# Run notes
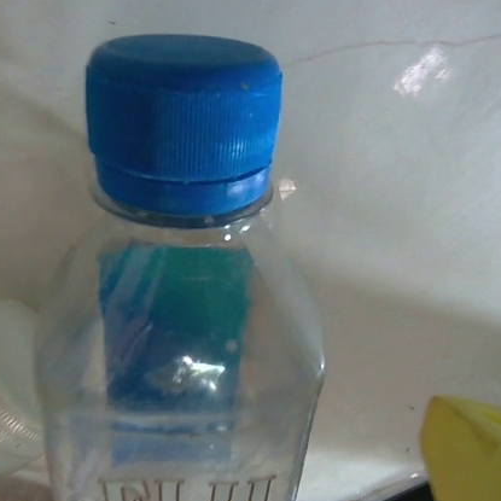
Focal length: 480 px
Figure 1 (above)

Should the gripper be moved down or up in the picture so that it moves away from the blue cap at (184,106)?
Down.
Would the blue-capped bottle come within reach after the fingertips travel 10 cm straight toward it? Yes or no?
Yes.
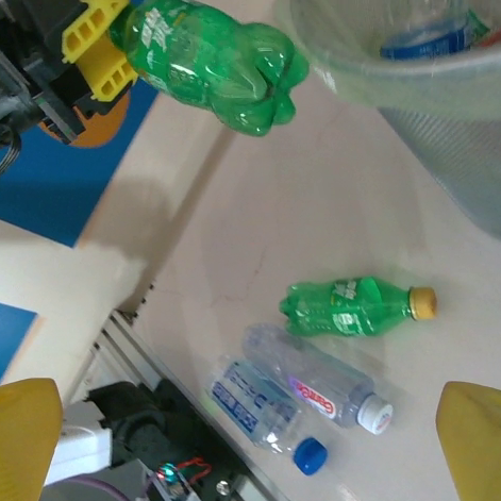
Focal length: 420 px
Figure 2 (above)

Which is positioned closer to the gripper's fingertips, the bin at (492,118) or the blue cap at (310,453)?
The bin.
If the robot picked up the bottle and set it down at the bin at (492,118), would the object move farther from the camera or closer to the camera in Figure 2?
Closer.
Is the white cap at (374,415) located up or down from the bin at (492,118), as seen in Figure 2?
Down.
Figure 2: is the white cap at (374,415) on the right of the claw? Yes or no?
Yes.
